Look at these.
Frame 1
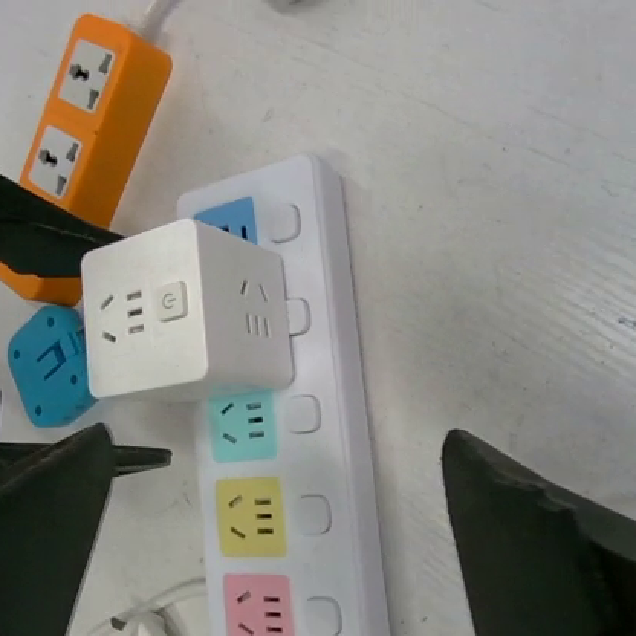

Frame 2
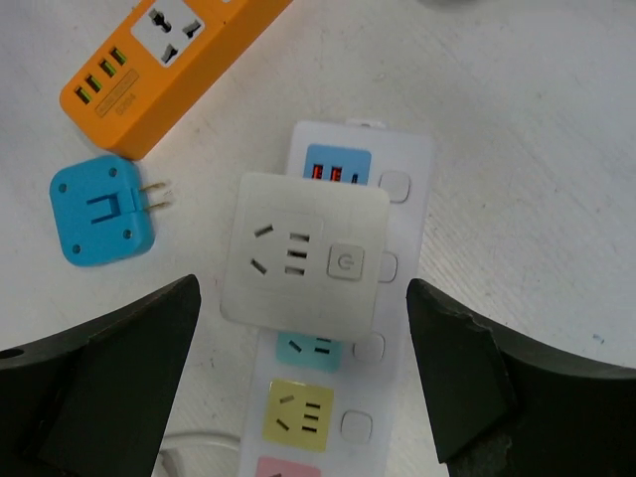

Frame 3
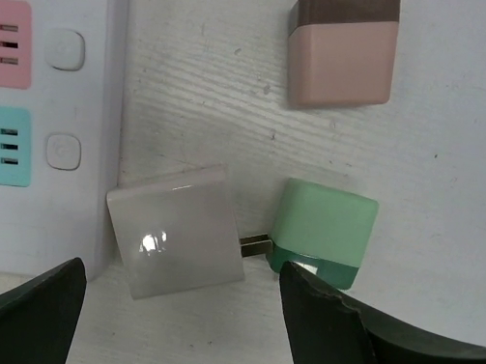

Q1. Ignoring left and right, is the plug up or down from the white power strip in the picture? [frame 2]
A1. up

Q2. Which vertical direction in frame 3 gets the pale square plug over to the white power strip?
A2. up

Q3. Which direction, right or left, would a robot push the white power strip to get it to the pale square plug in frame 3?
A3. right

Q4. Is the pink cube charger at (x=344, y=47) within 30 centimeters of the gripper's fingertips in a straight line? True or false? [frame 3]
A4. true

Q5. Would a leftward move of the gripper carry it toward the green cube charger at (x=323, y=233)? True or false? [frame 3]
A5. false

